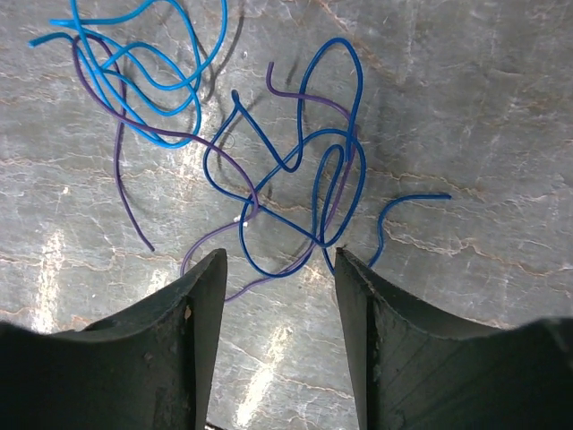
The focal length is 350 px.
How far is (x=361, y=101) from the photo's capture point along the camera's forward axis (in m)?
0.151

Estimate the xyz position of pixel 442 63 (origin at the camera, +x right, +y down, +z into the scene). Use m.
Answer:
(0.064, -0.062, 0.141)

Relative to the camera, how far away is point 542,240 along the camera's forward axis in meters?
0.160

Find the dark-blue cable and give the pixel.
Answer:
(289, 166)

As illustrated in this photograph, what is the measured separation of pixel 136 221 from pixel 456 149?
0.535 ft

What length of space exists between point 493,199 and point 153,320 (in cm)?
15.0

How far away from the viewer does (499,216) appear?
15.9 cm

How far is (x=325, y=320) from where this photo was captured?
193 millimetres

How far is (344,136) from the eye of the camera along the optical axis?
15.7 cm

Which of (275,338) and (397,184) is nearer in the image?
(397,184)

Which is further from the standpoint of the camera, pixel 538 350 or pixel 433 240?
pixel 433 240

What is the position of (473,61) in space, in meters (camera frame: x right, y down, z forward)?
(0.076, -0.062, 0.140)

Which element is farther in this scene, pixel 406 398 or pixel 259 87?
pixel 259 87

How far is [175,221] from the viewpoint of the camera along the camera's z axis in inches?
7.31

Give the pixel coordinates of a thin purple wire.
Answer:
(117, 183)

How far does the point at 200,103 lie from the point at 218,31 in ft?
0.103

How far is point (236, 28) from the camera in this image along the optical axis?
0.486 feet

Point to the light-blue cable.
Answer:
[143, 76]

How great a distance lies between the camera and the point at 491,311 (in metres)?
0.177

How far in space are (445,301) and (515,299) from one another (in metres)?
0.033
